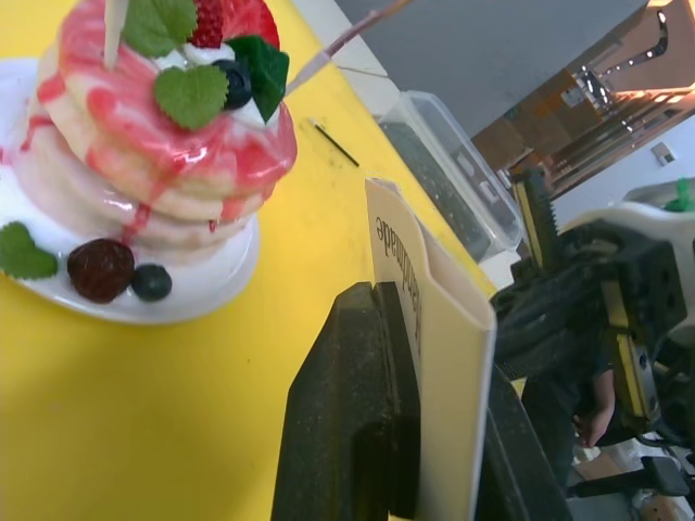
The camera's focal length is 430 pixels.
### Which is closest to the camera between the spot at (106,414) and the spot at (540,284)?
The spot at (106,414).

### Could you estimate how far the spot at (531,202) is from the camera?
18.6 centimetres.

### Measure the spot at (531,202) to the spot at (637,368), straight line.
7.7 centimetres.

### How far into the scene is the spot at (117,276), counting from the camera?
14.1 centimetres.

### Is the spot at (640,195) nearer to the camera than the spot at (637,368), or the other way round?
The spot at (637,368).

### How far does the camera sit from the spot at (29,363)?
12.7 centimetres.

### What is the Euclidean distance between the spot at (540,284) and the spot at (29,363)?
17.2 centimetres.

